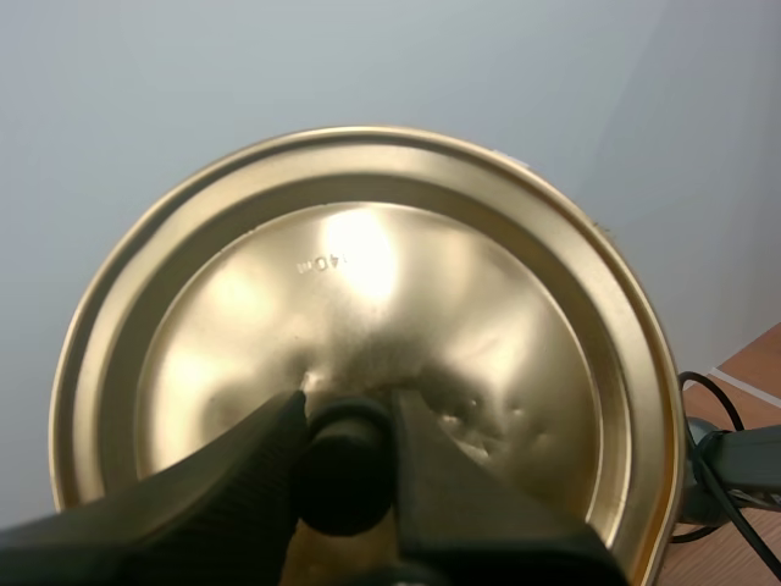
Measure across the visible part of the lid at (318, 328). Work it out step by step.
Real size ≈ 15.9 cm
Edges: (83, 298), (674, 375)
Size in pixels = √((674 - 83)² + (375 - 298)²) = 596 px
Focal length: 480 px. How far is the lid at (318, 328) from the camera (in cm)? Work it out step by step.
Depth = focal length × real size / size in pixels = 480 × 15.9 / 596 = 12.8 cm
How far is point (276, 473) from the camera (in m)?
0.098
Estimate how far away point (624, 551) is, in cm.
12.6
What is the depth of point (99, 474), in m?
0.131
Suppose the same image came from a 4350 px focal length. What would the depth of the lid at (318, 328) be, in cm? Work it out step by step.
Depth = focal length × real size / size in pixels = 4350 × 15.9 / 596 = 116.0 cm
